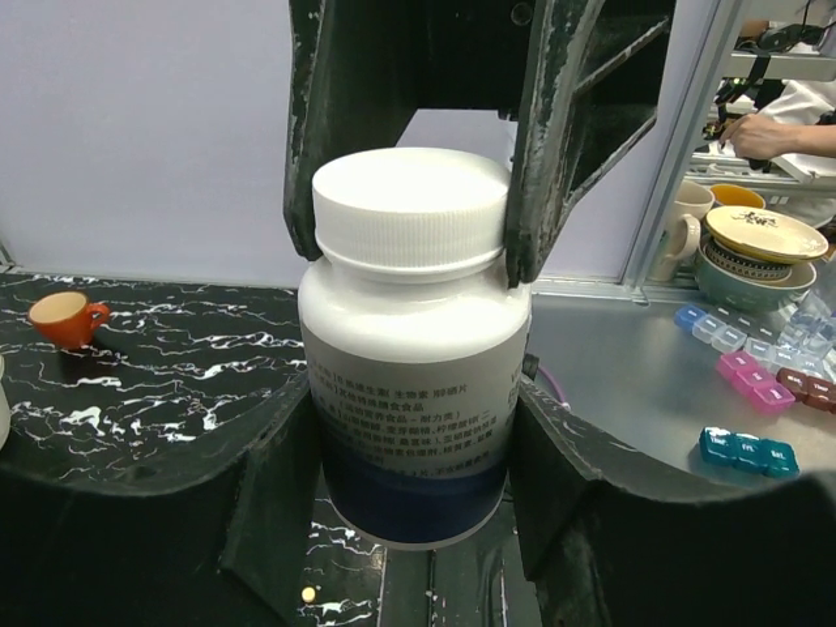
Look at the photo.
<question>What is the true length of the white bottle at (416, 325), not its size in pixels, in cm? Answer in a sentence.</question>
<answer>Based on the photo, the length of the white bottle at (416, 325) is estimated at 9.4 cm.</answer>
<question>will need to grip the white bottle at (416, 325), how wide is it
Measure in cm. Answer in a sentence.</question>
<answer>The estimated width of the white bottle at (416, 325) is 4.6 cm.</answer>
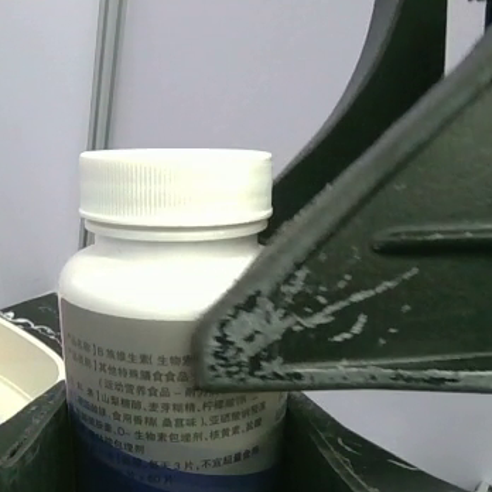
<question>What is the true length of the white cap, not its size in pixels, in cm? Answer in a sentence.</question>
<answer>Based on the photo, the length of the white cap is estimated at 3.6 cm.</answer>
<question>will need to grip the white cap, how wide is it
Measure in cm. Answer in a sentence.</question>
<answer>The estimated width of the white cap is 1.4 cm.</answer>
